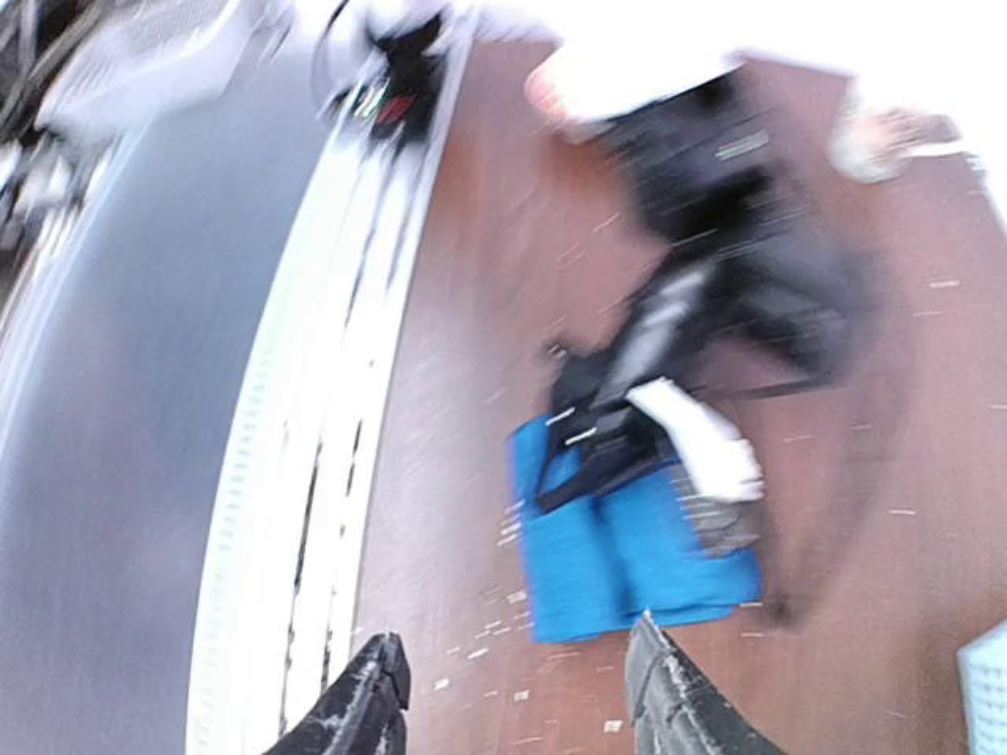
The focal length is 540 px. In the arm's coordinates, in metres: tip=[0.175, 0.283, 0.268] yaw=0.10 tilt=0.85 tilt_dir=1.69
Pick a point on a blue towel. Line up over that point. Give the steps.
Blue towel: at (609, 559)
Spot straight below the gripper: (530, 624)
Offset right in the image ≈ 0.051 m
Offset up in the image ≈ 0.040 m
Image right, in the arm's axes = (cos(yaw), sin(yaw)) = (cos(0.10), sin(0.10)) = (0.995, 0.100)
Image up, in the arm's axes = (-sin(yaw), cos(yaw)) = (-0.100, 0.995)
Move = offset right × image right + offset up × image up = 0.051 × (0.995, 0.100) + 0.040 × (-0.100, 0.995) = (0.047, 0.045) m
Target = tip + move = (0.175, 0.283) + (0.047, 0.045) = (0.222, 0.328) m
Length of the move = √(0.047² + 0.045²) = 0.065 m
Lined up before the move (within 0.02 m)? 0.065 ≥ 0.02, so no
